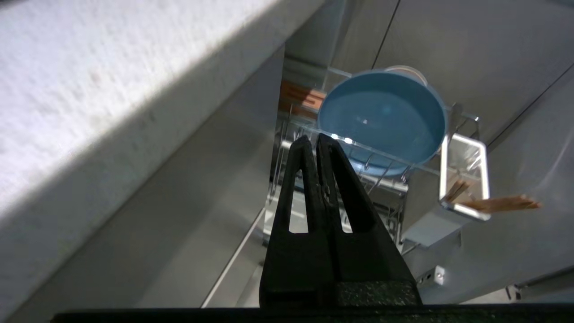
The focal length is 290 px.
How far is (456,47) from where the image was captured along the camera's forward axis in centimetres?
53.7

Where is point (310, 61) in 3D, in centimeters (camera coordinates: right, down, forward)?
(5.0, -22.1, 61.8)

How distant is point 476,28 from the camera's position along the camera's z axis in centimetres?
50.4

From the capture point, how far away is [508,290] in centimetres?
43.3

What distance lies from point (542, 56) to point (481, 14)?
12.5 centimetres

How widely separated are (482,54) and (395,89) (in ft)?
0.709

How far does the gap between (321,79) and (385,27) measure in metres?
0.160

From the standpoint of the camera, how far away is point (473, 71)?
55.1 cm

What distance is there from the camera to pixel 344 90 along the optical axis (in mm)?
482

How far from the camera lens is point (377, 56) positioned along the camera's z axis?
0.614m

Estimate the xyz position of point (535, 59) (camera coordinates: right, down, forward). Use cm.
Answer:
(42.7, -18.2, 49.6)

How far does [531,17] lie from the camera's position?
0.463 meters

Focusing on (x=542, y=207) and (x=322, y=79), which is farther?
(x=322, y=79)

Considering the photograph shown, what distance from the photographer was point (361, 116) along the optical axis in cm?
51.7

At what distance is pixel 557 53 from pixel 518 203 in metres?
0.295

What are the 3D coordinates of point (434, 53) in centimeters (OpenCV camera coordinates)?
(28.7, -21.8, 56.1)

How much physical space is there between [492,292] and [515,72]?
1.259 feet

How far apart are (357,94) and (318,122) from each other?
80mm

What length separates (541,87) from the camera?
516 mm

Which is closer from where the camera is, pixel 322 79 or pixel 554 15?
pixel 554 15
